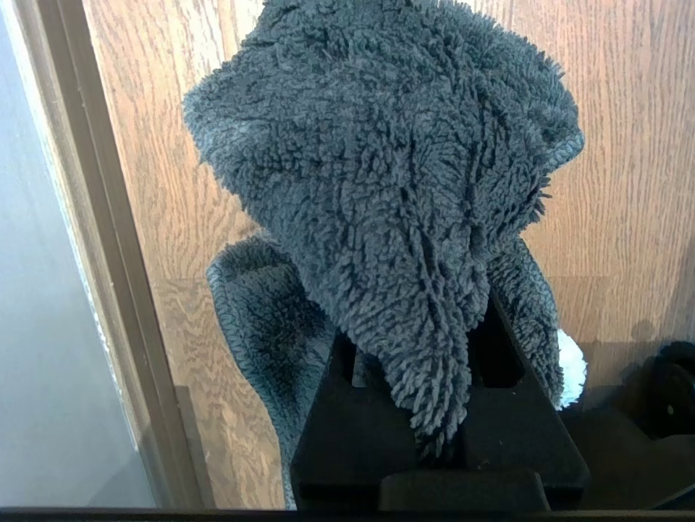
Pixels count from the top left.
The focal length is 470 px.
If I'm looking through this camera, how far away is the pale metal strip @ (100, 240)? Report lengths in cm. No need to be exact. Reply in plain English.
The pale metal strip @ (100, 240) has a depth from the camera of 45cm.
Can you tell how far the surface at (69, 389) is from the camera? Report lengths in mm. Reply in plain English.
The depth of the surface at (69, 389) is 438mm.
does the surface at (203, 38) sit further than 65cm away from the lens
no
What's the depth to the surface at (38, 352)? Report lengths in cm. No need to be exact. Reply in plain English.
Seen from the camera, the surface at (38, 352) lies at a depth of 40cm.
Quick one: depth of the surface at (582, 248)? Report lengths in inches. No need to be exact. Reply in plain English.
In this image, the depth of the surface at (582, 248) is roughly 19in.
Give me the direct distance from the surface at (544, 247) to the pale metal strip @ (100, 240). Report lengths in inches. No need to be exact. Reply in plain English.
The direct distance between the surface at (544, 247) and the pale metal strip @ (100, 240) works out to 17in.
